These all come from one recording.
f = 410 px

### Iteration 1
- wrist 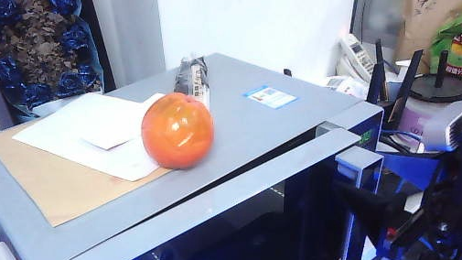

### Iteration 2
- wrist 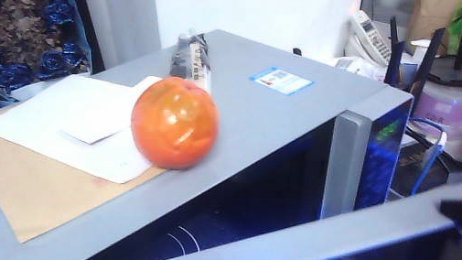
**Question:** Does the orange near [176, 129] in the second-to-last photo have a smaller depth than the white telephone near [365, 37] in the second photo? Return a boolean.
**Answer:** True

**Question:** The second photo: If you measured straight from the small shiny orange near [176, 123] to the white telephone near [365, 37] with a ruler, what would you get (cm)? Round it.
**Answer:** 87 centimetres

